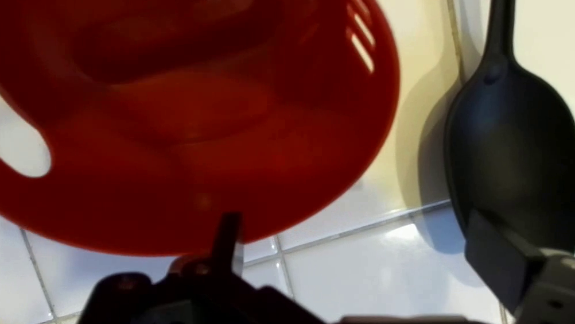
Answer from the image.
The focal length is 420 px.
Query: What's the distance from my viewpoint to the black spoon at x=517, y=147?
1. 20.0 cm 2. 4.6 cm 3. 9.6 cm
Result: 1. 20.0 cm
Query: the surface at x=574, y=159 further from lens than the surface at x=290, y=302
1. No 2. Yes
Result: 2. Yes
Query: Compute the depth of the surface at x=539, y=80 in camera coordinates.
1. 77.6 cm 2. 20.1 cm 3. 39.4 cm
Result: 2. 20.1 cm
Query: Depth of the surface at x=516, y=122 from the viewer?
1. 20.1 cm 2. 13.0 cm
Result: 1. 20.1 cm
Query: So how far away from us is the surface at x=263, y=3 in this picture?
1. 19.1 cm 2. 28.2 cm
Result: 1. 19.1 cm
